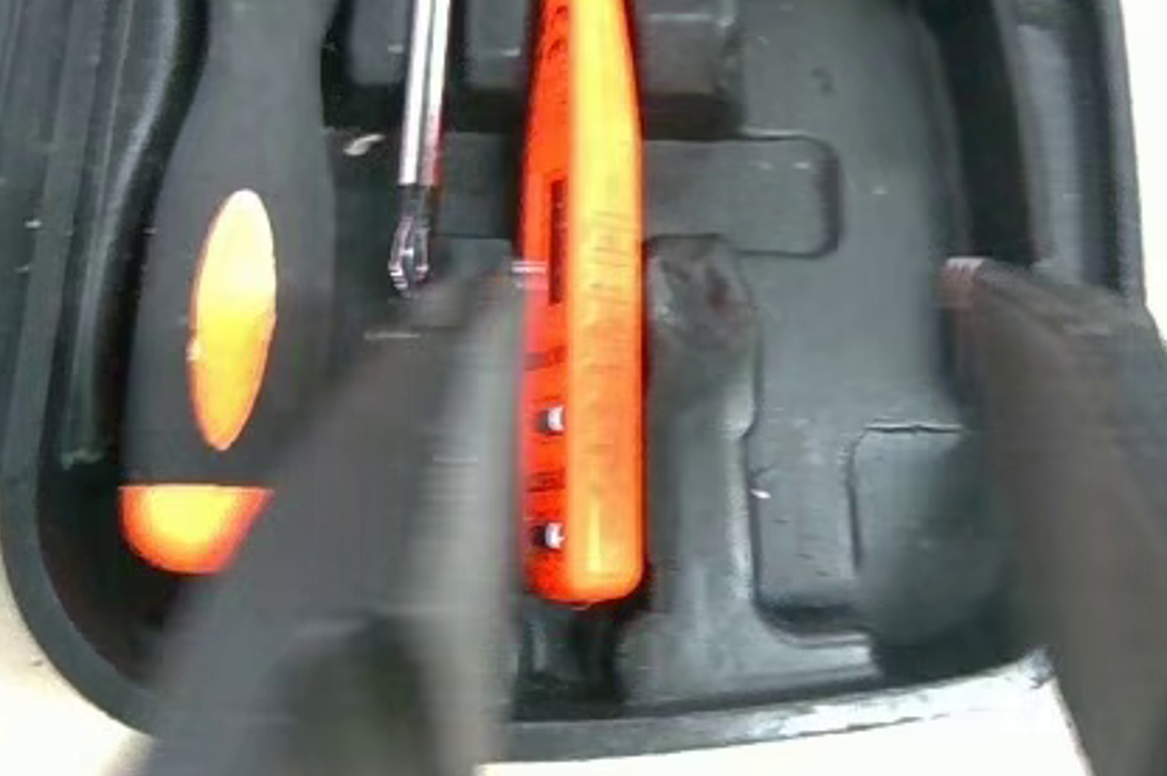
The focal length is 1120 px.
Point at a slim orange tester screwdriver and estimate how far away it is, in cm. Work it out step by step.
Pixel: (583, 209)
Opposite edges: (524, 172), (642, 172)
Size in the image = 642 - 524 = 118 px
Physical size ≈ 1.7 cm
Depth = focal length × physical size / size in the image = 1120 × 1.7 / 118 = 16.1 cm
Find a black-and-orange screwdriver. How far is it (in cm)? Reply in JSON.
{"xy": [220, 324], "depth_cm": 13.5}
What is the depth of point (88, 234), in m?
0.137
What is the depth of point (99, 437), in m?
0.133
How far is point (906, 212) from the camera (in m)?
0.174
